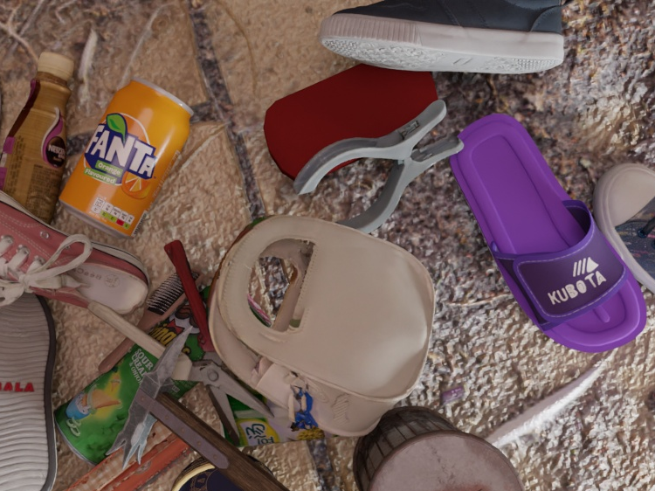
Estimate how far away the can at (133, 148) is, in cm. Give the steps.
Opposite edges: (164, 90), (91, 225)
Real size across the view ≈ 14.8 cm
Size in the image = √((164 - 91)² + (225 - 90)²) = 153 px
Focal length ≈ 800 px
Distance = focal length · real size / size in the image = 800 · 14.8 / 153 = 77.4 cm
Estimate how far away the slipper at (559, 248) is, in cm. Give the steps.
Opposite edges: (468, 126), (615, 348)
Real size across the view ≈ 25.7 cm
Size in the image = √((615 - 468)² + (348 - 126)²) = 266 px
Distance = focal length · real size / size in the image = 800 · 25.7 / 266 = 77.3 cm
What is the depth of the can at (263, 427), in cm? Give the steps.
Opposite edges: (223, 429), (323, 432)
Real size across the view ≈ 9.9 cm
Size in the image = √((323 - 223)² + (432 - 429)²) = 100 px
Distance = focal length · real size / size in the image = 800 · 9.9 / 100 = 79.2 cm
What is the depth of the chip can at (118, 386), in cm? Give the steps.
Opposite edges: (193, 316), (77, 455)
Real size across the view ≈ 17.7 cm
Size in the image = √((193 - 77)² + (455 - 316)²) = 181 px
Distance = focal length · real size / size in the image = 800 · 17.7 / 181 = 78.2 cm
